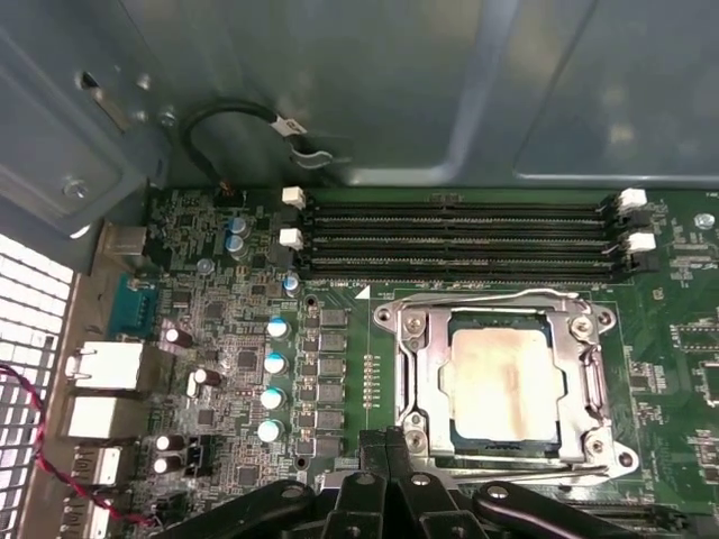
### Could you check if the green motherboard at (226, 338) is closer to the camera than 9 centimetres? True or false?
False.

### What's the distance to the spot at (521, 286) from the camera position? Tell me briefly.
The z-distance from the camera to the spot at (521, 286) is 19.4 centimetres.

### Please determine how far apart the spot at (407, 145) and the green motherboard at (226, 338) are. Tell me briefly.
The distance of the spot at (407, 145) from the green motherboard at (226, 338) is about 11.3 centimetres.

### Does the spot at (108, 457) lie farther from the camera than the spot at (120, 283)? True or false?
False.

